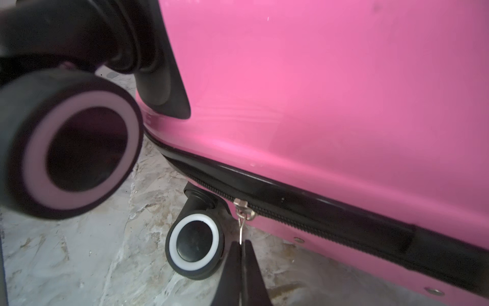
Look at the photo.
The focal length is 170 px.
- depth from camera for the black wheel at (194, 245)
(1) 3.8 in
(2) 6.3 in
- (2)
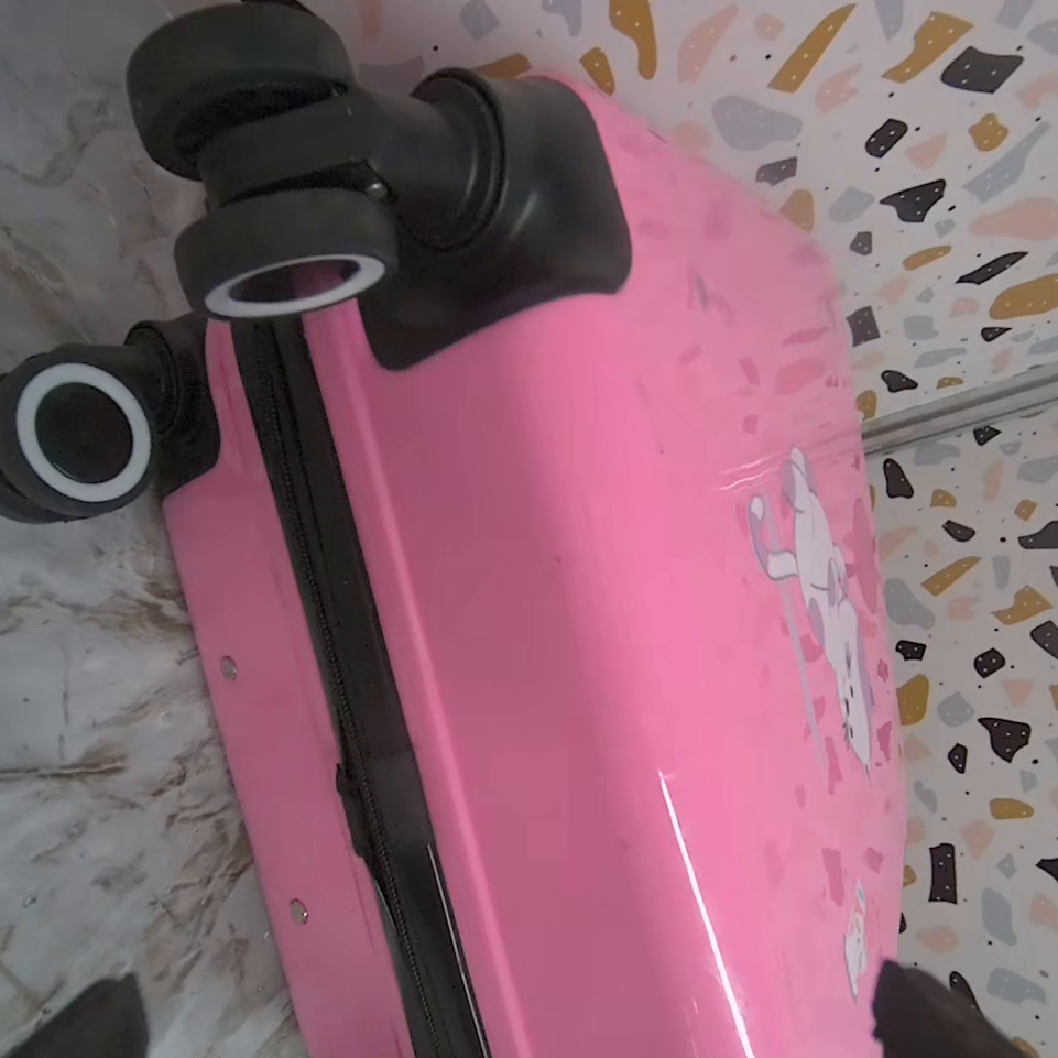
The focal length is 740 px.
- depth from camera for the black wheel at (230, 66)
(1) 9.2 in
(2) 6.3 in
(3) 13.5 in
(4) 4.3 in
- (2)
